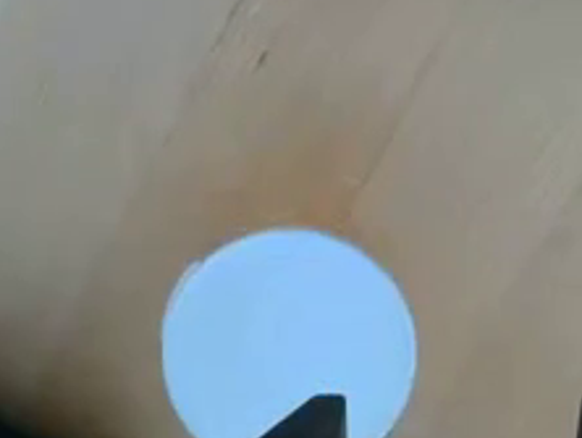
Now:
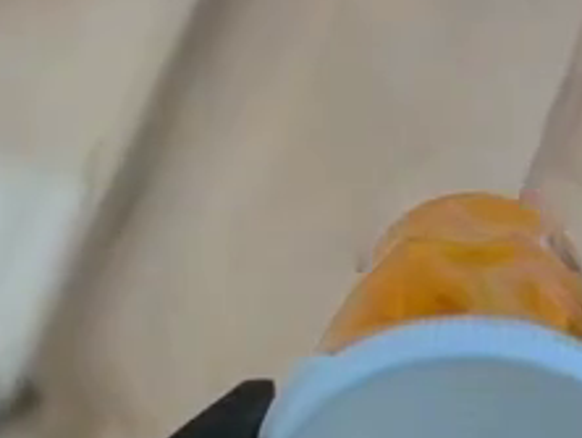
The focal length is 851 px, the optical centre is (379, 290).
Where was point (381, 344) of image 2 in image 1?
moved
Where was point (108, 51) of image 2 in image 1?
out of view
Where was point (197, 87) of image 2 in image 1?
out of view
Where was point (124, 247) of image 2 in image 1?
out of view
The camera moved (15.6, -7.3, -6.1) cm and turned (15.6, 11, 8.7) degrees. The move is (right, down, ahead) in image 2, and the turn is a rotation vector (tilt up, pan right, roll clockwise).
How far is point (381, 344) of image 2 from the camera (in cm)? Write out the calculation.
In image 1: it moved, so can't triangulate
Depth ≈ 7.9 cm
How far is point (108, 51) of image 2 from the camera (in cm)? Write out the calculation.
In image 1: out of view, so can't triangulate
Depth ≈ 26.7 cm
